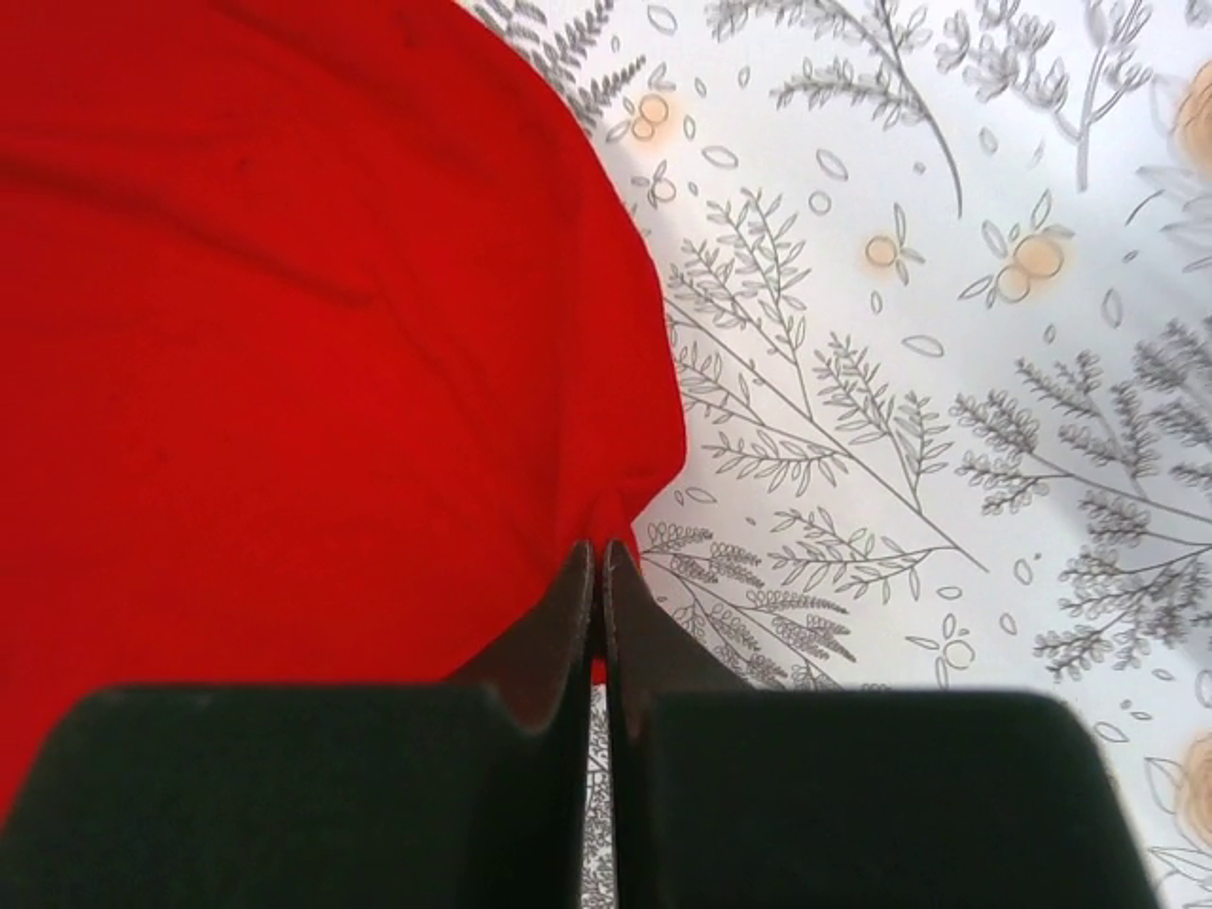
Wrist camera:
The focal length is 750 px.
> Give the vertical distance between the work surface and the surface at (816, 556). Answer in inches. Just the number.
0.0
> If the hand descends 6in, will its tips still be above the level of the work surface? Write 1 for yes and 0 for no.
0
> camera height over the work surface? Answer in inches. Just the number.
8.7
